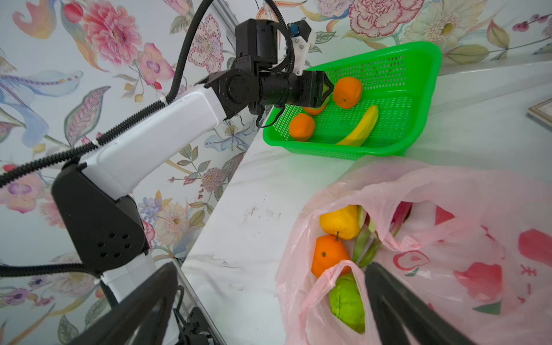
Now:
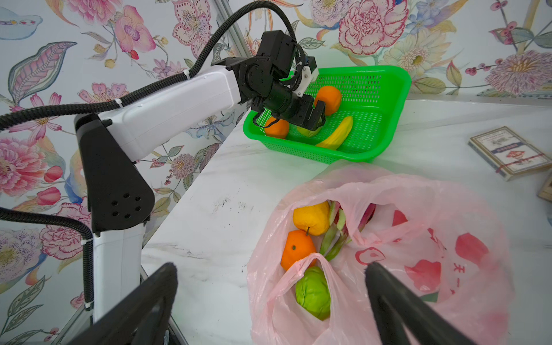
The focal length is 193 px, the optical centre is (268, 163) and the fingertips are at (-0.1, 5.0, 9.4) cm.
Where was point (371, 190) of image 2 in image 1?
[397, 190]
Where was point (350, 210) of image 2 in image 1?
[376, 214]
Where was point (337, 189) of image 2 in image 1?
[358, 193]
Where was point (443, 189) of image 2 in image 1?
[490, 179]
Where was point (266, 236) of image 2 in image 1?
[290, 247]
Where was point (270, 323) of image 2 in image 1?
[304, 336]
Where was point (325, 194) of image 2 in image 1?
[345, 199]
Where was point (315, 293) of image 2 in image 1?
[350, 303]
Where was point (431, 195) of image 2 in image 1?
[476, 188]
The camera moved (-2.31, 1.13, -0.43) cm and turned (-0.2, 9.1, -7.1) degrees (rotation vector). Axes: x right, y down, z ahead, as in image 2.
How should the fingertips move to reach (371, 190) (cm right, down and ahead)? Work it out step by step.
In image 1: (397, 190)
Lens distortion: small
With the camera's turn undone = (397, 190) rotated by (0.2, -9.1, 7.1) degrees = (353, 200)
Disparity in x = 353 − 371 = -18 px
Pixels from centre = 353 − 268 = 85 px
Depth = (focal length × move right − pixels from centre × move ahead) ÷ disparity = (193 × (-2.31) − 85 × (-0.43)) ÷ (-18) = (-445.83 − (-36.55)) ÷ (-18) = -409.28 ÷ (-18) = 22.7 cm
Right of the camera ≈ 12.1 cm
Down from the camera ≈ 3.0 cm
From the fingertips = (right, down, depth) − fingertips = (12.1, 3.0, 22.7) − (-0.1, 5.0, 9.4) = (12.2, -2.0, 13.3) cm
Between the fingers? no
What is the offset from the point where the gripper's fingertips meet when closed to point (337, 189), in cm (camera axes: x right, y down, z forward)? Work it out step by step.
In image 1: (358, 193)
Lens distortion: small
With the camera's turn undone = (358, 193) rotated by (0.2, -9.1, 7.1) degrees = (319, 199)
Disparity in x = 319 − 337 = -18 px
Pixels from centre = 319 − 268 = 51 px
Depth = (focal length × move right − pixels from centre × move ahead) ÷ disparity = (193 × (-2.31) − 51 × (-0.43)) ÷ (-18) = (-445.83 − (-21.93)) ÷ (-18) = -423.9 ÷ (-18) = 23.5 cm
Right of the camera ≈ 8.5 cm
Down from the camera ≈ 3.0 cm
From the fingertips = (right, down, depth) − fingertips = (8.5, 3.0, 23.5) − (-0.1, 5.0, 9.4) = (8.6, -2.0, 14.1) cm
Between the fingers? no
